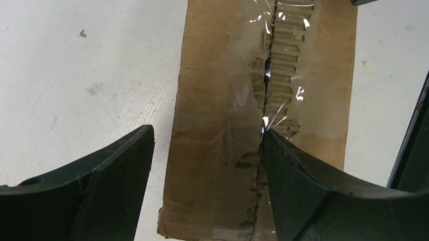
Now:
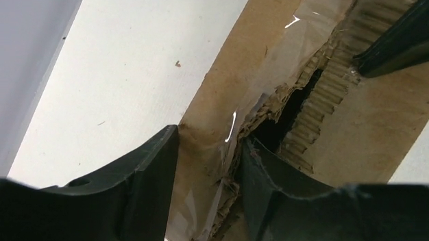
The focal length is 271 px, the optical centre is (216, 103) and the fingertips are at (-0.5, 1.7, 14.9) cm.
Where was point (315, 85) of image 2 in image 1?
[272, 53]
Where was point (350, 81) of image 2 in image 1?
[298, 39]
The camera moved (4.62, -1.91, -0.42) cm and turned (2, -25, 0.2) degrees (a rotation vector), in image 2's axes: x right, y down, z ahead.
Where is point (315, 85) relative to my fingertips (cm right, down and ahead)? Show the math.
In image 1: (272, 53)
Lens distortion: small
With the camera's turn undone = (272, 53) rotated by (-2, 25, -0.2) degrees = (417, 53)
Shift in x = 417 - 315 = 102 px
Pixels from centre = 417 - 216 = 201 px
Depth = (focal length * move right - pixels from centre * move ahead) / shift = (271 * 4.62 - 201 * (-0.42)) / 102 = (1252.02 - (-84.42)) / 102 = 1336.44 / 102 = 13.1 cm
Right of the camera = (x - centre x) * depth / focal length = (315 - 216) * 13.1 / 271 = 4.8 cm
Down from the camera = (y - centre y) * depth / focal length = (85 - 103) * 13.1 / 271 = -0.9 cm
Offset = (right, down, depth) - fingertips = (4.8, -0.9, 13.1) - (-0.5, 1.7, 14.9) = (5.3, -2.6, -1.8) cm
Between the fingers? no
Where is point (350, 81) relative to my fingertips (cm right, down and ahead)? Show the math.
In image 1: (298, 39)
Lens distortion: small
With the camera's turn undone = (298, 39) rotated by (-2, 25, -0.2) degrees = (457, 32)
Shift in x = 457 - 350 = 107 px
Pixels from centre = 457 - 216 = 241 px
Depth = (focal length * move right - pixels from centre * move ahead) / shift = (271 * 4.62 - 241 * (-0.42)) / 107 = (1252.02 - (-101.22)) / 107 = 1353.24 / 107 = 12.6 cm
Right of the camera = (x - centre x) * depth / focal length = (350 - 216) * 12.6 / 271 = 6.2 cm
Down from the camera = (y - centre y) * depth / focal length = (81 - 103) * 12.6 / 271 = -1.0 cm
Offset = (right, down, depth) - fingertips = (6.2, -1.0, 12.6) - (-0.5, 1.7, 14.9) = (6.7, -2.7, -2.3) cm
Between the fingers? no
